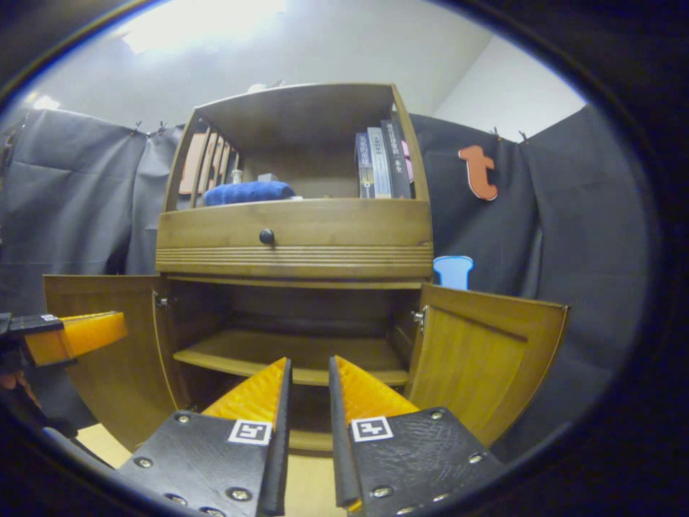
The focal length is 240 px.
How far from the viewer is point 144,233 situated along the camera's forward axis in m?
0.553

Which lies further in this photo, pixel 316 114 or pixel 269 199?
pixel 316 114

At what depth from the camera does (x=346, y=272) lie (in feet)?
1.111

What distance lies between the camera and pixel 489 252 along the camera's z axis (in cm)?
76.1

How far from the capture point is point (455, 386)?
8.58 inches

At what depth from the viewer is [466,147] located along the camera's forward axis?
2.690ft

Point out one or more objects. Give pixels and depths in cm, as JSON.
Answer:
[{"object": "shoe cabinet", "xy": [296, 237], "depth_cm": 34.3}]

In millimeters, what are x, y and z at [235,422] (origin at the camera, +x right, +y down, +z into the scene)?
(-37, 70, 58)

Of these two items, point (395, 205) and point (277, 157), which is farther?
point (277, 157)

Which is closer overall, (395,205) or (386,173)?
(395,205)

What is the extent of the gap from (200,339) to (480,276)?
93.2cm

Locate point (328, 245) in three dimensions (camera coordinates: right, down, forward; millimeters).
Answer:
(-24, -23, 343)

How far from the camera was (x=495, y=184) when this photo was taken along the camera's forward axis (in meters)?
0.783

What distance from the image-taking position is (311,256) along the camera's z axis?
1.115ft

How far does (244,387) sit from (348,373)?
0.059 m

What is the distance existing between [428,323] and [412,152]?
0.363 metres

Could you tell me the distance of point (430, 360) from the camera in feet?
0.999

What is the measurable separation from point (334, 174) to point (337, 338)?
0.568 metres
